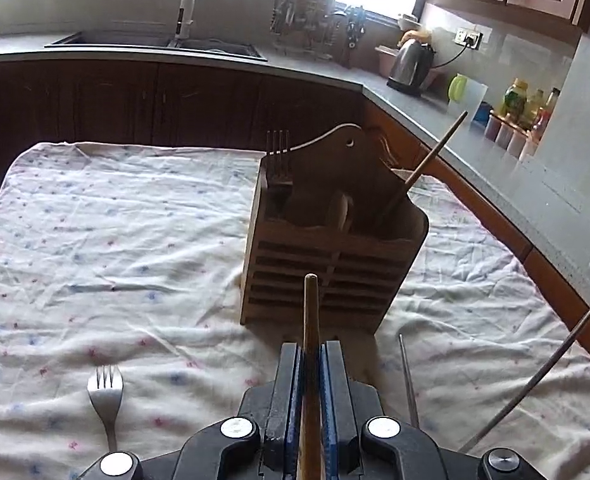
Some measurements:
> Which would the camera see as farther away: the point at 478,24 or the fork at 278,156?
The point at 478,24
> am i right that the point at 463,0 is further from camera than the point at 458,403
Yes
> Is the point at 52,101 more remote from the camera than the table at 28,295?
Yes
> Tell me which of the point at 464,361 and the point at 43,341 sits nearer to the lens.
The point at 43,341
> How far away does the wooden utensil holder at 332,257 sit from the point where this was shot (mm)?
About 329 millimetres
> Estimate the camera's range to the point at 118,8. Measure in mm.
About 1405 millimetres
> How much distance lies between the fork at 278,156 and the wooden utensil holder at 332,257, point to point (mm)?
About 99 millimetres
